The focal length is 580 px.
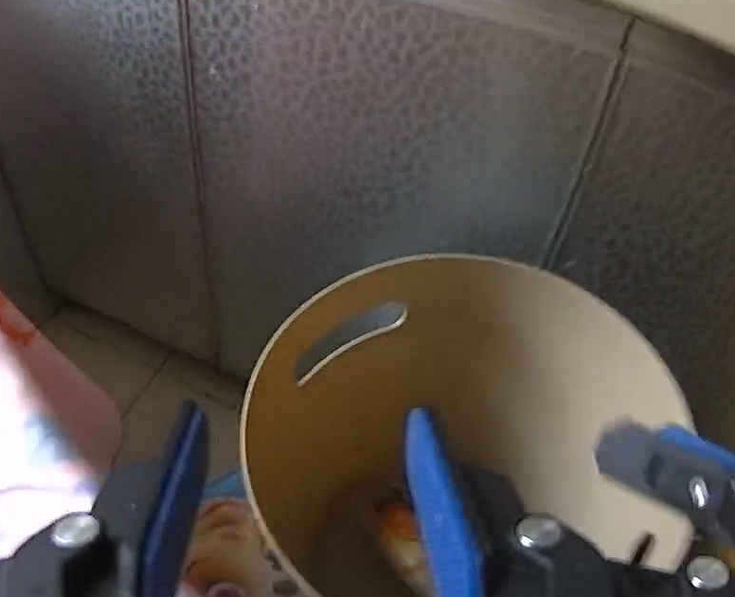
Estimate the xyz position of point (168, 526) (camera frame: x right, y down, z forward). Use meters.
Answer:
(-0.030, 0.036, 0.082)

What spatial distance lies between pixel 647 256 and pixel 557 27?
0.704 ft

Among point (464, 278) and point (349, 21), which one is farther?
point (349, 21)

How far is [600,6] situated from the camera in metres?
0.351

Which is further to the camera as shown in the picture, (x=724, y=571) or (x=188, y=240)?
(x=188, y=240)

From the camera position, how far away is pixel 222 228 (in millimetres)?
654

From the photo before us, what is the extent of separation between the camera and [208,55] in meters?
0.495

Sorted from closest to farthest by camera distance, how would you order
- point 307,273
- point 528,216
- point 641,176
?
point 641,176, point 528,216, point 307,273

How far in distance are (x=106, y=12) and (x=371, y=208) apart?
33.7 cm

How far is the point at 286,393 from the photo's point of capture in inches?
11.24

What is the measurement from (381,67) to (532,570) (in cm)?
43.8

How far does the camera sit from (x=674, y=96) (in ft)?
1.222

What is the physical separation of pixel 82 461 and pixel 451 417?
0.255m

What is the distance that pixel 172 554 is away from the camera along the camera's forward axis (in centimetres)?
8.1

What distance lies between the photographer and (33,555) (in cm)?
6.5

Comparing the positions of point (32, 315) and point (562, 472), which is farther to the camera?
point (32, 315)

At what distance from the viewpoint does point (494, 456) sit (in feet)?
1.273

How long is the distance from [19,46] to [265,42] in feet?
1.148

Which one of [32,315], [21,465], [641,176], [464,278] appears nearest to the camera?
[21,465]

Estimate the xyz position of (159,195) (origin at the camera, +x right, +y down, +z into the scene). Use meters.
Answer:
(-0.246, -0.123, 0.656)

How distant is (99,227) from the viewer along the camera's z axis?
748 millimetres

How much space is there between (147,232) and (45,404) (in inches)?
22.06

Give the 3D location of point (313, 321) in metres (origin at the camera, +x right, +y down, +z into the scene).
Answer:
(-0.026, 0.011, 0.288)
